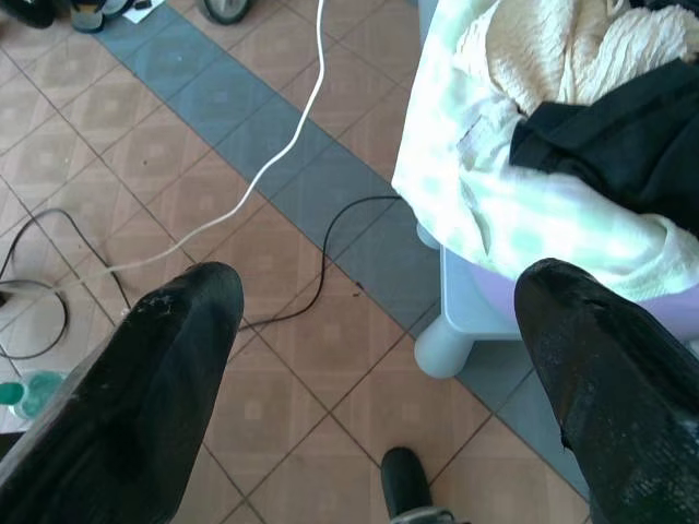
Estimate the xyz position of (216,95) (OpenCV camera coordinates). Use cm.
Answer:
(-31.1, -38.2, 101.8)

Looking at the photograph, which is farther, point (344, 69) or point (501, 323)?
point (344, 69)

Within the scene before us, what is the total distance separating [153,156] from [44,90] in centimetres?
37.5

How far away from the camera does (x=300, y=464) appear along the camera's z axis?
762 millimetres

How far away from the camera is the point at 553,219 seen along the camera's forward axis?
20.1cm

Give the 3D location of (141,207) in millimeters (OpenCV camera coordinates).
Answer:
(-456, -114, 956)

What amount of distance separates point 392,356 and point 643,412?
0.76 m

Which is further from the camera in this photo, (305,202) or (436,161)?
(305,202)

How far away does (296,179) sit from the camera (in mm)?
933

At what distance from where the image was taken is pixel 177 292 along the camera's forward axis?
0.08 metres

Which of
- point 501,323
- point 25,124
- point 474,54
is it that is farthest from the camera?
point 25,124

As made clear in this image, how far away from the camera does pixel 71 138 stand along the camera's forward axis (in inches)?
40.62

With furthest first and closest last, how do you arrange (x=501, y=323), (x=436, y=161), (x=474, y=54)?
1. (x=501, y=323)
2. (x=436, y=161)
3. (x=474, y=54)

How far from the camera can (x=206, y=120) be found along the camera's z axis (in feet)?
3.29

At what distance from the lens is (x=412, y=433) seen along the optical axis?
75.9 centimetres

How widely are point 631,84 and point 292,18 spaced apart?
105.2 centimetres

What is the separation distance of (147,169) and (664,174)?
3.289 feet

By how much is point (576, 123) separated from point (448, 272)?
334 millimetres

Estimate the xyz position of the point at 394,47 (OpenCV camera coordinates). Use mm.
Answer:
(99, -486, 1001)

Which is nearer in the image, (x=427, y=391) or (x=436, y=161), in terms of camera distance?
(x=436, y=161)

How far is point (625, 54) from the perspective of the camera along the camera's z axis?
0.621 feet

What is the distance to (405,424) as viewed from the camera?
766 mm

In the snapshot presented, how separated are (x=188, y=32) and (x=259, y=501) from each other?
1063 millimetres
